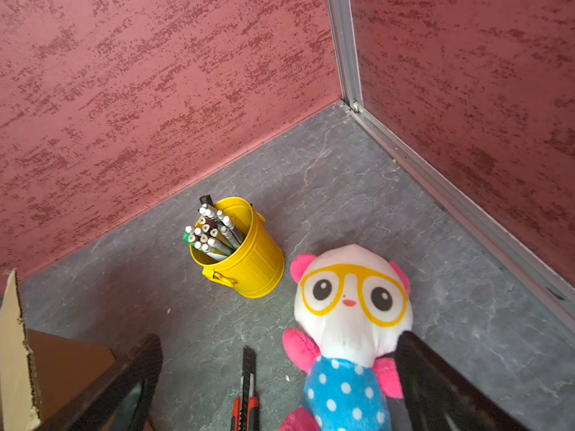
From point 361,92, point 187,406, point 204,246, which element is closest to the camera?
point 204,246

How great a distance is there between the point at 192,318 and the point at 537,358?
16.17 inches

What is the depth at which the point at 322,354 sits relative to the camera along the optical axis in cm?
24.7

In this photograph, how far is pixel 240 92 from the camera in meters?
0.51

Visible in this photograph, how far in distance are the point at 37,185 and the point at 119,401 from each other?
0.66 meters

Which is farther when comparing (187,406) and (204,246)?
(187,406)

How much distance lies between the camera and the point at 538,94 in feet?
0.76

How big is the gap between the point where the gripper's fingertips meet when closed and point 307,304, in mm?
171

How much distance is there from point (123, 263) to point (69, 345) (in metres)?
0.20

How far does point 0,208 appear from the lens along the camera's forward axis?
19.84 inches

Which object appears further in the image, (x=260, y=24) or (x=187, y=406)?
(x=260, y=24)

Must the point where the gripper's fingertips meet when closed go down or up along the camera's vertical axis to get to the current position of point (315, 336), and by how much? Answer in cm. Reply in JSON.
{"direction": "down", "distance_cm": 6.9}

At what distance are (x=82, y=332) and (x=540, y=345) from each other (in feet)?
2.19

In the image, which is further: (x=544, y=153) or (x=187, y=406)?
(x=187, y=406)

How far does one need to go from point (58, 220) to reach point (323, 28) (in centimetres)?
74.1

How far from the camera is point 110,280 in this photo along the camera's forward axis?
1.643ft

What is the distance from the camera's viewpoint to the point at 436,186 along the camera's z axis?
41.5cm

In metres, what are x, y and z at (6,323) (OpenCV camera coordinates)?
(-0.305, 0.109, 0.249)

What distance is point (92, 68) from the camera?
39.6 cm

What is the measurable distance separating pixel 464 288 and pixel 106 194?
70.4 centimetres

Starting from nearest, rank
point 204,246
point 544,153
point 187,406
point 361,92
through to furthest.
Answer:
1. point 204,246
2. point 544,153
3. point 187,406
4. point 361,92

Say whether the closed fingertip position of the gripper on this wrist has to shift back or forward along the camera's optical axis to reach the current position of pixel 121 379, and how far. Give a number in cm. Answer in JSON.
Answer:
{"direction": "back", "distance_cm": 2.1}

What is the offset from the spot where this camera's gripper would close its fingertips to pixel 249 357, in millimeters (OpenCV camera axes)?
(-45, 125, 223)

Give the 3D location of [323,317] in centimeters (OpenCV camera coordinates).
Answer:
(3.5, 9.4, 24.5)

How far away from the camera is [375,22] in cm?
40.0

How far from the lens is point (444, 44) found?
11.74 inches

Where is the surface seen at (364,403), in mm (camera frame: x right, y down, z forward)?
(66, 150, 216)
